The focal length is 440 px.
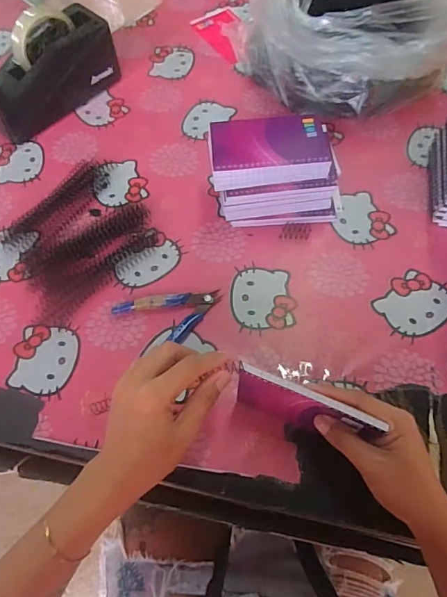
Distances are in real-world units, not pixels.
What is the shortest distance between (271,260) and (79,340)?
243 millimetres

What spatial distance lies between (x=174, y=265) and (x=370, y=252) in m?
0.239

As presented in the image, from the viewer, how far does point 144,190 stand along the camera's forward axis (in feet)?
1.937

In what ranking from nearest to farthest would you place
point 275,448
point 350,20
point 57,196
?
point 275,448, point 350,20, point 57,196

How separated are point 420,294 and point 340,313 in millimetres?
97

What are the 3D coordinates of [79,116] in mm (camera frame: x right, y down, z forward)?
(-220, -277, 663)

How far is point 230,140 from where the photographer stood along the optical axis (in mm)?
499

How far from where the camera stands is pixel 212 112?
65.8 centimetres

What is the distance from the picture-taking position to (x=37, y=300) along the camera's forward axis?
513 millimetres

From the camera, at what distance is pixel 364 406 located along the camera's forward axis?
374mm

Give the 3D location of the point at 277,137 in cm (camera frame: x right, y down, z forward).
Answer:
(6.2, -18.6, 50.9)

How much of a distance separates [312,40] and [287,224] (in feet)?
0.779

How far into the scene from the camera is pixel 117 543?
1.895 ft

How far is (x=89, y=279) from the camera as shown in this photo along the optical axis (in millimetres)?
523

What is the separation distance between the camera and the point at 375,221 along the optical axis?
557mm

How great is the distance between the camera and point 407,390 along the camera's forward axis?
45.8cm

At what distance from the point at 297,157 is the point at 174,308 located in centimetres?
21.9

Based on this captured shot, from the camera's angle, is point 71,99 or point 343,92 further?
point 71,99

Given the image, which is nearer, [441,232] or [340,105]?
[441,232]

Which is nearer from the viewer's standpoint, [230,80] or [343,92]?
[343,92]

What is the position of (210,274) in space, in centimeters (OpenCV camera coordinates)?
(-1.6, -2.9, 52.7)

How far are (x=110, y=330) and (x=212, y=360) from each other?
171 millimetres

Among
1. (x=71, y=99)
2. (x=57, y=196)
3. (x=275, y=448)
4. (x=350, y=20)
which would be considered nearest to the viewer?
(x=275, y=448)
